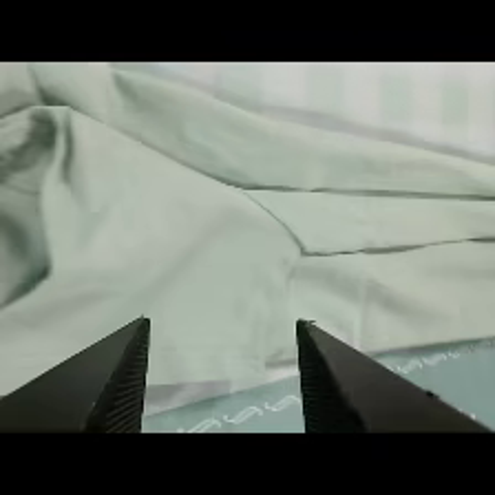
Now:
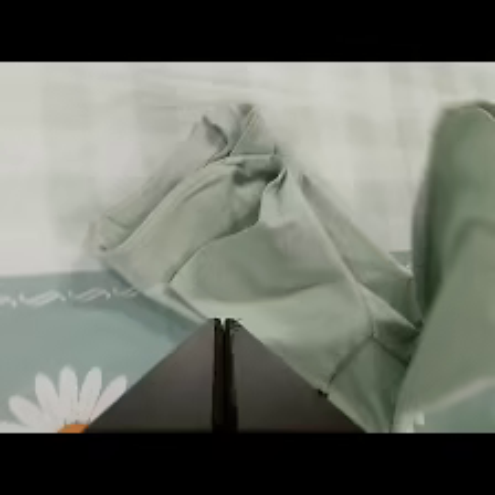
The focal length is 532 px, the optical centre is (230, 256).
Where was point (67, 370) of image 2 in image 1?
out of view
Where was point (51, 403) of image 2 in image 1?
out of view
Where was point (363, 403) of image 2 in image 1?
out of view
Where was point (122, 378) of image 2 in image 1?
out of view
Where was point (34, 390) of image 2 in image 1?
out of view
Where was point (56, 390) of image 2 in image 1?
out of view
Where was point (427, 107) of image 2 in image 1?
out of view
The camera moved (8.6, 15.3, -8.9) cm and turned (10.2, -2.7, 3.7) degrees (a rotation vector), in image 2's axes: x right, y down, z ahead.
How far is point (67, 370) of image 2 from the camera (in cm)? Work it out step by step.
In image 1: out of view, so can't triangulate
Depth ≈ 38.4 cm
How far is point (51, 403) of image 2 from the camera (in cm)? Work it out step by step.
In image 1: out of view, so can't triangulate
Depth ≈ 37.5 cm
